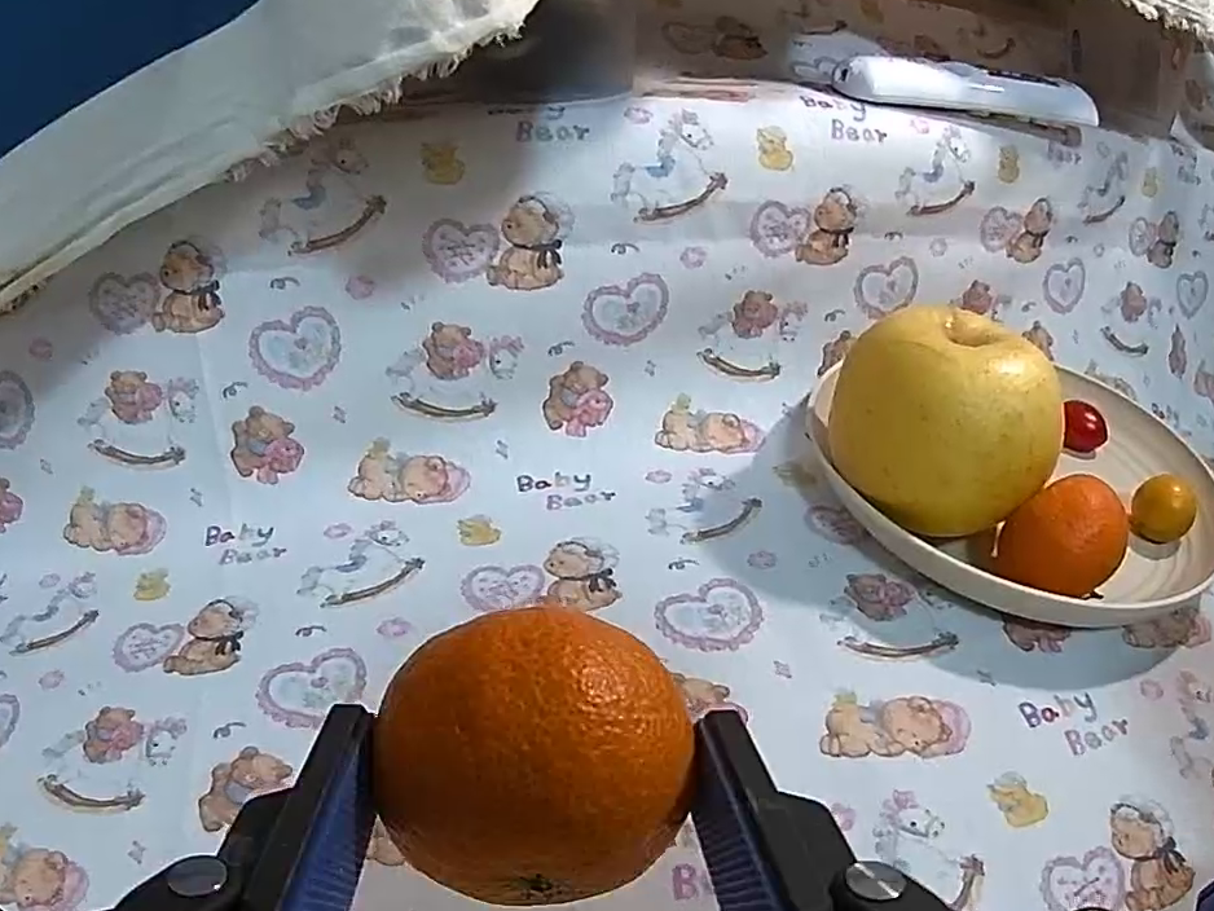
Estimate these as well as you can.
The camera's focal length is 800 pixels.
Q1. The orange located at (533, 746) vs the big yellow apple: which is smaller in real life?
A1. the orange

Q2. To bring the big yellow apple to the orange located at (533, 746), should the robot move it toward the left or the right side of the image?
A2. left

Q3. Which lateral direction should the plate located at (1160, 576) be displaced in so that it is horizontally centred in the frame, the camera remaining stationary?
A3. left

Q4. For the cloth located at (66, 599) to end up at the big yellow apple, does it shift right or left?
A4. right

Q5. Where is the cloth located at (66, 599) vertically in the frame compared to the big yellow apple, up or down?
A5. down

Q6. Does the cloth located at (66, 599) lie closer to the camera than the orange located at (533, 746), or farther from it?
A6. farther

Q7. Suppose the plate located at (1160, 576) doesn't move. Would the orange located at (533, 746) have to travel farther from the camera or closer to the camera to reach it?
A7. farther

